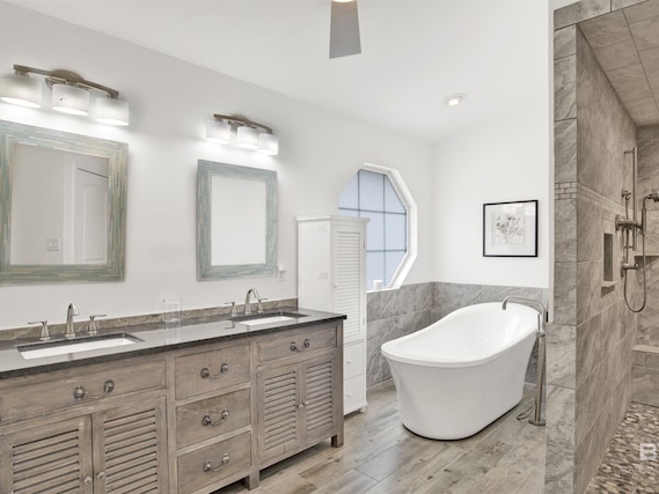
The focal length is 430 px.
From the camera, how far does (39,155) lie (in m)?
2.25

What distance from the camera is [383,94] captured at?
356cm

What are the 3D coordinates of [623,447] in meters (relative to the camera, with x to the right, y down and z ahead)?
(1.82, 1.24, 2.56)

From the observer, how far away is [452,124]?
4.45 meters

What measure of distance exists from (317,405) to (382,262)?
2.04m

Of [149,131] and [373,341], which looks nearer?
[149,131]

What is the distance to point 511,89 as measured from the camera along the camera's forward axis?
12.5 feet

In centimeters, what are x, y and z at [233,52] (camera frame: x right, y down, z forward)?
(-62, -125, 276)

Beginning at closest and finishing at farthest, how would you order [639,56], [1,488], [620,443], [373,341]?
[1,488] < [639,56] < [620,443] < [373,341]

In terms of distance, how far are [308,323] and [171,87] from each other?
1728 millimetres

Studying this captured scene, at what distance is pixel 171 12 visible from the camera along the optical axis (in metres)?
2.35

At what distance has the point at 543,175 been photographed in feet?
13.4

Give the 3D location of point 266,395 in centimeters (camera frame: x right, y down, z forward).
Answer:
(-37, 88, 254)

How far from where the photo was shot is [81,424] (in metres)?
1.87

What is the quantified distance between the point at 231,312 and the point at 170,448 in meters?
1.02

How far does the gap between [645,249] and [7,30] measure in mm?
4620

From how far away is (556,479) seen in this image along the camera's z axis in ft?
6.35

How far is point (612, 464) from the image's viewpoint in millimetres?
2365

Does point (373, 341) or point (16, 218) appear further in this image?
point (373, 341)

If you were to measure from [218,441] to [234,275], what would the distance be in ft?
3.64

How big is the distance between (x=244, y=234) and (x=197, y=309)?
619mm

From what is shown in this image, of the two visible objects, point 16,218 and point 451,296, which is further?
point 451,296

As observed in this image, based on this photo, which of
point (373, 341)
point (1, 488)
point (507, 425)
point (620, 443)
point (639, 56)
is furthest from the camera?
point (373, 341)
